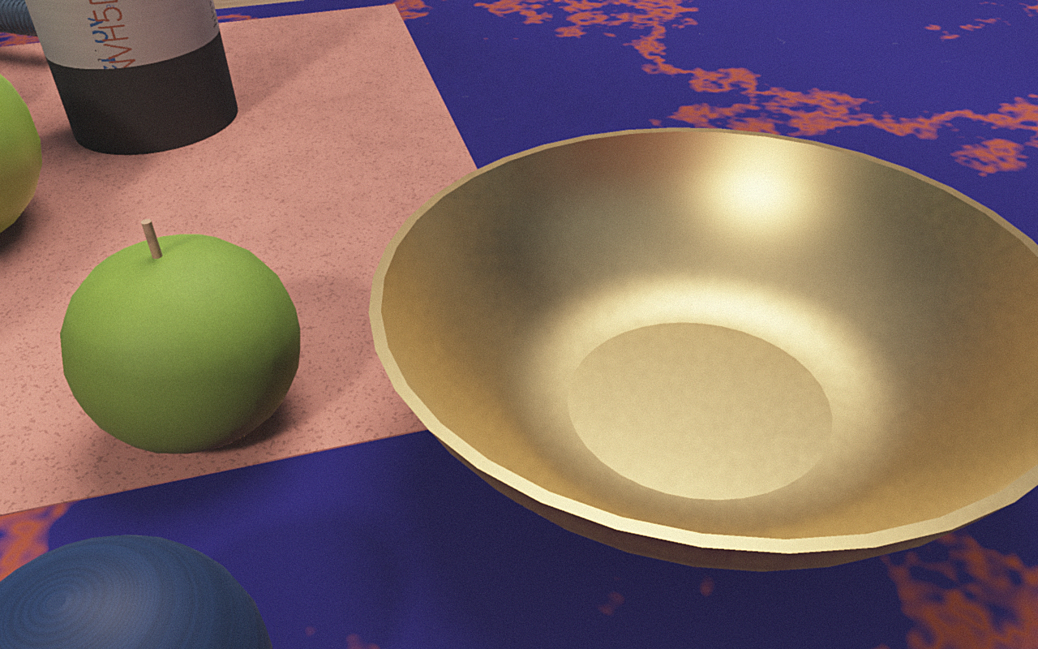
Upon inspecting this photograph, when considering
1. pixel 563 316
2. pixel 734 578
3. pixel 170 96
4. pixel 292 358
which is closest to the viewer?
pixel 734 578

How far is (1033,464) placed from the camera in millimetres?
174

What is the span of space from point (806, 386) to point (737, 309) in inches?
1.53

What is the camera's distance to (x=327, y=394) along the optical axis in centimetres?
26.3

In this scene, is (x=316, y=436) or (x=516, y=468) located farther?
(x=316, y=436)

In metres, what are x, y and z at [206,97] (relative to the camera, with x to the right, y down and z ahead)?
(-0.142, -0.103, 0.400)

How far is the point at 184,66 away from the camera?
0.39 meters

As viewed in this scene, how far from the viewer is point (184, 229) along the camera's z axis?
0.34m

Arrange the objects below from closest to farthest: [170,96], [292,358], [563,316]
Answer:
[292,358]
[563,316]
[170,96]

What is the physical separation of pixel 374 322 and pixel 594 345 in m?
0.08

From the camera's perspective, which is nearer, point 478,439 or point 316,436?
point 478,439

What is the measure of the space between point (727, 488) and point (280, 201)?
0.726ft

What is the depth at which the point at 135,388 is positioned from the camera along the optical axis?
211 mm

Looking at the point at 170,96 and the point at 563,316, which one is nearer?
the point at 563,316

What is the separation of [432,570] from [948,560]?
0.405 feet

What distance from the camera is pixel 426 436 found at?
248mm

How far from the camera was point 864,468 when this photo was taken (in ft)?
0.74

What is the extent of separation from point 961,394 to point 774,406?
0.156 feet

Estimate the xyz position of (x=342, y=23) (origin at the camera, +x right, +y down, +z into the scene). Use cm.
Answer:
(-10.7, -18.2, 53.2)

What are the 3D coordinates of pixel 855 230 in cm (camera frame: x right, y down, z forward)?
(10.5, -2.9, 27.4)

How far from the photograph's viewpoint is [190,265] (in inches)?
8.67

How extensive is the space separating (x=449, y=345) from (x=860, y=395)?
0.12 m

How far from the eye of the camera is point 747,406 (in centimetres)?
24.8
